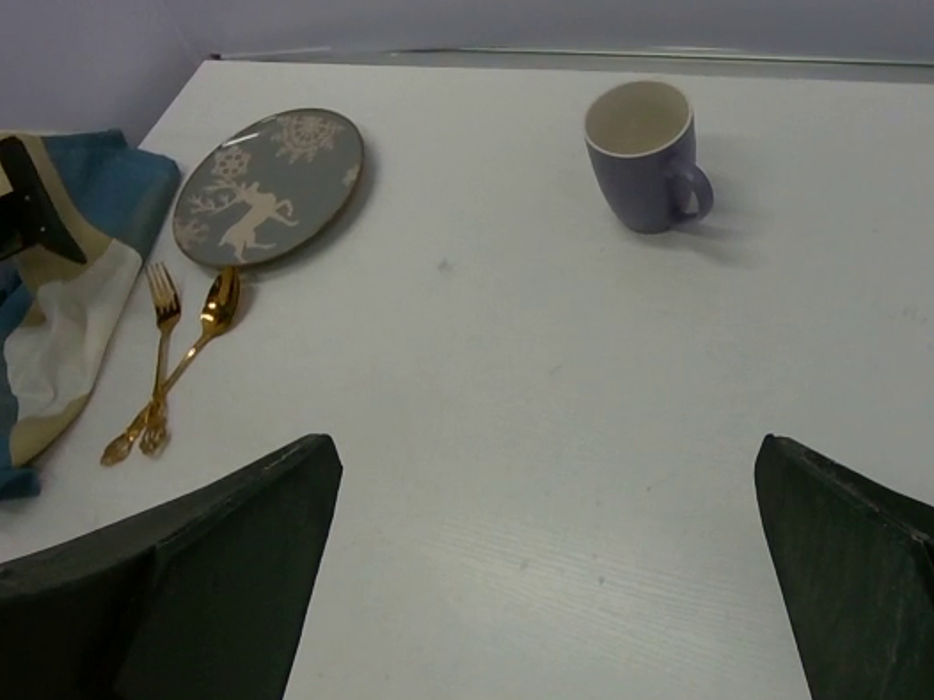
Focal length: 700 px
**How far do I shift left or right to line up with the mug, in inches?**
Right 2.8 inches.

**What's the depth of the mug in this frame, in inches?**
20.6 inches.

